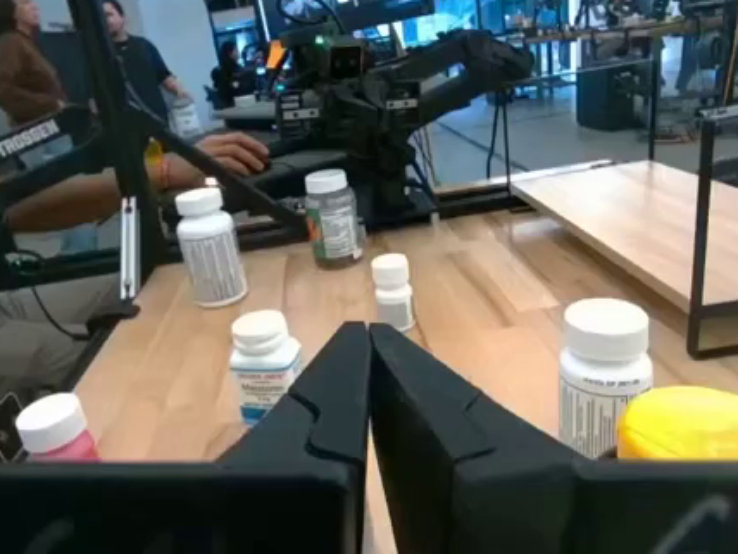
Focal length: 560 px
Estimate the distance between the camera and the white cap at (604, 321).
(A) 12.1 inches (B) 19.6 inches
A
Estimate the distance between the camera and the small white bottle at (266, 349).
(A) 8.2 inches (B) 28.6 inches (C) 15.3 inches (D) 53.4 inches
C
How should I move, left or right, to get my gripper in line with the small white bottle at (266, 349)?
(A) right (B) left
B
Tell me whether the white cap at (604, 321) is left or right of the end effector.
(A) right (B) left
A
